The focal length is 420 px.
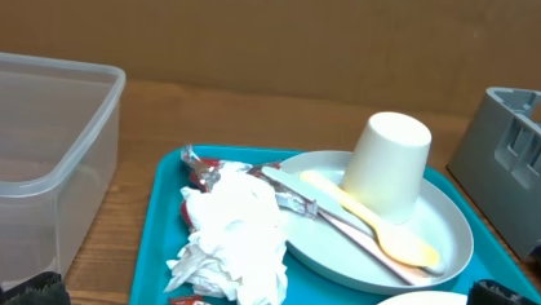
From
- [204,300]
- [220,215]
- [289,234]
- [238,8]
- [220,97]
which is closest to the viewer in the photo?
[204,300]

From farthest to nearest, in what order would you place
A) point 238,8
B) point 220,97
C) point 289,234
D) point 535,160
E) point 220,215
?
point 220,97
point 238,8
point 535,160
point 289,234
point 220,215

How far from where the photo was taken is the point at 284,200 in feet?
1.216

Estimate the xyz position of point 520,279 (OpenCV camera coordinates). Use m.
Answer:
(0.200, 0.102, 0.335)

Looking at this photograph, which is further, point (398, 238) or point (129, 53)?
point (129, 53)

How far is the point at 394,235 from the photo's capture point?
13.85 inches

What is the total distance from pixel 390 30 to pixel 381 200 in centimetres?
30.6

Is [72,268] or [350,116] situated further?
[350,116]

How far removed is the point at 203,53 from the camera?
0.585 metres

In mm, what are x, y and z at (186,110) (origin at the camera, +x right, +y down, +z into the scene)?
(-108, -54, 542)

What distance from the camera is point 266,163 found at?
41.5cm

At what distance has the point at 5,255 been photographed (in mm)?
257

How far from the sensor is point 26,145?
40.1cm

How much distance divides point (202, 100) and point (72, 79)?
22.2 centimetres

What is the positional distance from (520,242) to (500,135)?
10.9 cm

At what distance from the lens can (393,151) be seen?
1.184 ft

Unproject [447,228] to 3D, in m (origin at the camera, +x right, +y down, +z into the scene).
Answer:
(0.163, 0.070, 0.388)

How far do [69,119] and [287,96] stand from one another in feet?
1.061

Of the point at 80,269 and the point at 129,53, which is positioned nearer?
the point at 80,269

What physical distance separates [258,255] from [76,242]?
5.33 inches

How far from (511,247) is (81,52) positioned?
56.7 centimetres

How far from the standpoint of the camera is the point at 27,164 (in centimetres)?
39.7

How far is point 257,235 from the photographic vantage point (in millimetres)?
294
